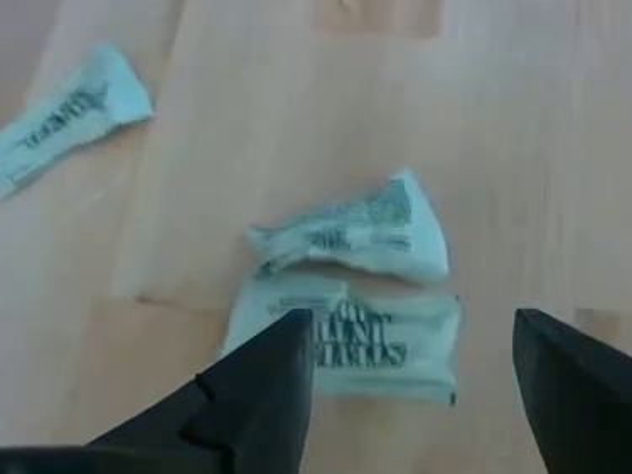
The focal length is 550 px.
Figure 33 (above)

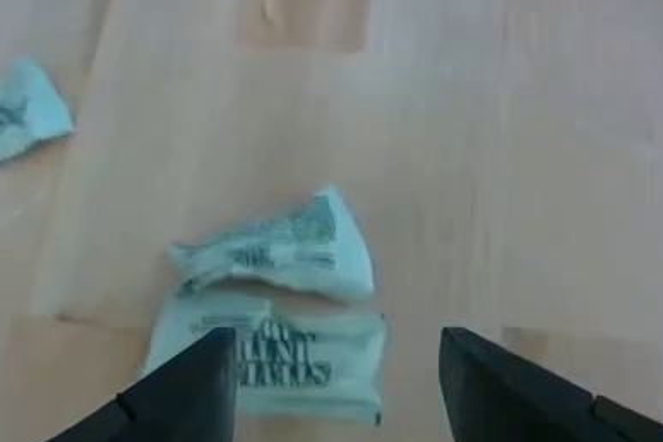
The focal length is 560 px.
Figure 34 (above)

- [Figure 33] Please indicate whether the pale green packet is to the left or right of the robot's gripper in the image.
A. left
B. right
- A
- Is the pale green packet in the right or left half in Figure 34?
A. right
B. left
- B
